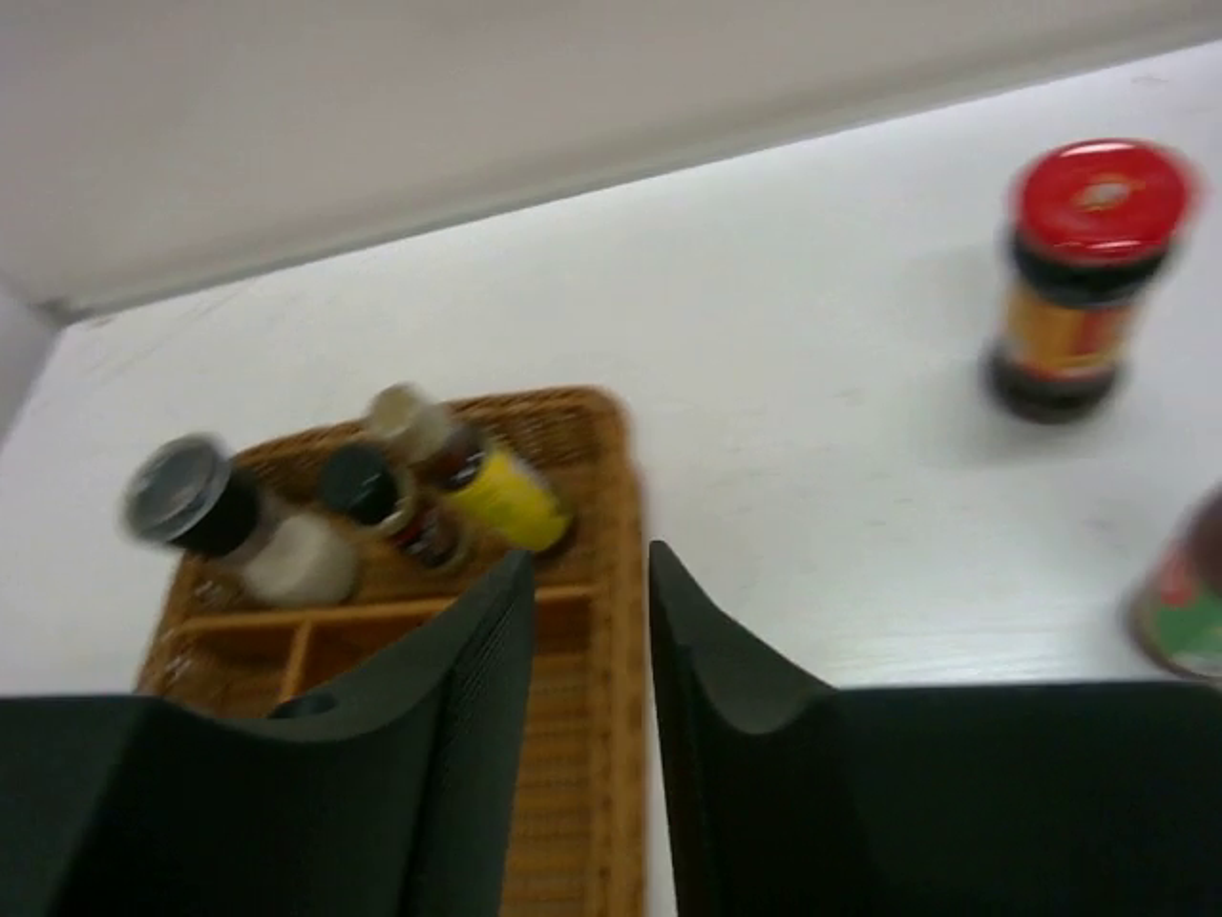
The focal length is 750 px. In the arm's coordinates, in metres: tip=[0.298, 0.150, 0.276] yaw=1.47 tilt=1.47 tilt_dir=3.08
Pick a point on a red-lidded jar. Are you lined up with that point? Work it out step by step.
Red-lidded jar: pixel (1074, 287)
Spot straight below the gripper: (779, 793)
Error right in the picture ≈ 0.161 m
Error up in the picture ≈ 0.167 m
Picture right, in the arm's axes = (cos(yaw), sin(yaw)) = (cos(1.47), sin(1.47)) = (0.101, 0.995)
Picture up, in the arm's axes = (-sin(yaw), cos(yaw)) = (-0.995, 0.101)
Move = error right · picture right + error up · picture up = 0.161 · (0.101, 0.995) + 0.167 · (-0.995, 0.101) = (-0.150, 0.177) m
Goal = tip + move = (0.298, 0.150) + (-0.150, 0.177) = (0.148, 0.327) m
Length of the move = √((-0.150)² + 0.177²) = 0.232 m
Lined up (within 0.02 m)? 0.232 ≥ 0.02, so no
